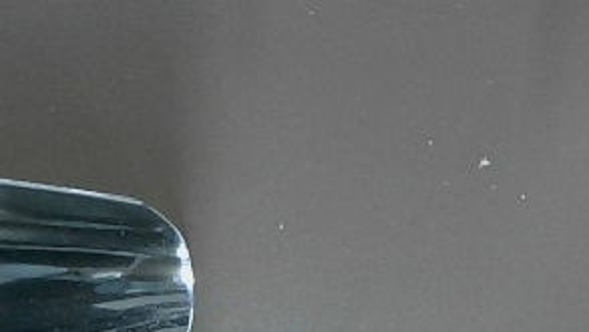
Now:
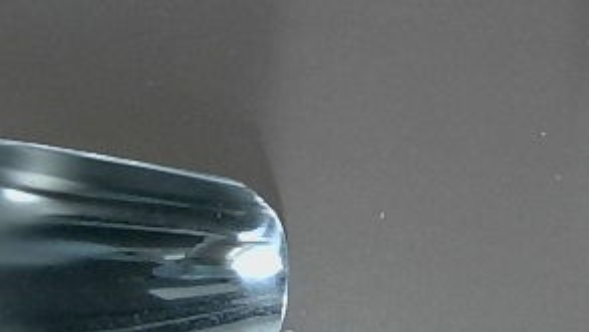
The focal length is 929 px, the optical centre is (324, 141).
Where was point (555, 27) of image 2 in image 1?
[438, 42]
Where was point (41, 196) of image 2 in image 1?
out of view
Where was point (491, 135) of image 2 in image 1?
[383, 146]
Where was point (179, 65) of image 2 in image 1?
[82, 90]
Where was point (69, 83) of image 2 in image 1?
out of view
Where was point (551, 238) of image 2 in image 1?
[444, 242]
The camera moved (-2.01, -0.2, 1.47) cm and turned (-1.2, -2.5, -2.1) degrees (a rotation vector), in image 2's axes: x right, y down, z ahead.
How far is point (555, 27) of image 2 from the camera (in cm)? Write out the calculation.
In image 1: (438, 42)
Lens distortion: small
Corrected for the turn = (438, 42) rotated by (1.2, 2.5, 2.1) degrees = (484, 27)
Parallax in x = 484 - 555 = -71 px
Pixels from centre = 484 - 324 = 160 px
Depth = (focal length * move right - pixels from centre * move ahead) / parallax = (929 * (-2.01) - 160 * 1.47) / (-71) = (-1867.29 - 235.2) / (-71) = -2102.49 / (-71) = 29.6 cm
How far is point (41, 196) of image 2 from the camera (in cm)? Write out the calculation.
In image 1: out of view, so can't triangulate
Depth: about 28.1 cm
